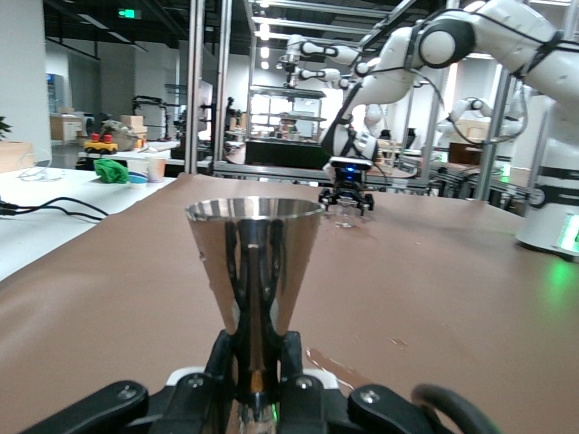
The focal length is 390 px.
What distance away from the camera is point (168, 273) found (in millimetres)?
571

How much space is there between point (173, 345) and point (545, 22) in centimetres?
95.1

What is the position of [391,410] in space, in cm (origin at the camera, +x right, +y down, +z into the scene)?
(2.7, 5.2, 10.4)

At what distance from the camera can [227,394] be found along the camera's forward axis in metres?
0.133

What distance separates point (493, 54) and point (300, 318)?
0.771 m

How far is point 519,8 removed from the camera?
82.3cm

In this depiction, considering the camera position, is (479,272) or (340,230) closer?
(479,272)

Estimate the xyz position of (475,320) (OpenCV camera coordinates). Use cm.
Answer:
(24.6, 13.7, 51.2)

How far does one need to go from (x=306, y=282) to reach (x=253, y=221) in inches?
19.26

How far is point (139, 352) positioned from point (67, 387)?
0.070 meters

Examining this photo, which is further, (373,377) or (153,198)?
(153,198)

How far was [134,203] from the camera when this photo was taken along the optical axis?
98.6cm

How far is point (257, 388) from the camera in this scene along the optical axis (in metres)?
0.129

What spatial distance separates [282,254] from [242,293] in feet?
0.057

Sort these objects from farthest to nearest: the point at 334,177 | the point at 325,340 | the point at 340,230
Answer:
the point at 334,177 > the point at 340,230 > the point at 325,340

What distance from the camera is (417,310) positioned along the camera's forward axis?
52.7 centimetres

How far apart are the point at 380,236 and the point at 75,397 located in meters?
0.708

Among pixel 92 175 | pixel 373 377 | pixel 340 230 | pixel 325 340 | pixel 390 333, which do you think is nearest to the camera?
pixel 373 377

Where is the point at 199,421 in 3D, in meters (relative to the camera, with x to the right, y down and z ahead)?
(-0.022, 0.050, 0.092)

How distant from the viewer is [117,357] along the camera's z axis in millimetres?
363

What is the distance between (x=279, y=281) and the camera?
116 mm

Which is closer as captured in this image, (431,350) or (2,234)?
(431,350)

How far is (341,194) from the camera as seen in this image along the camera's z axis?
3.377 ft
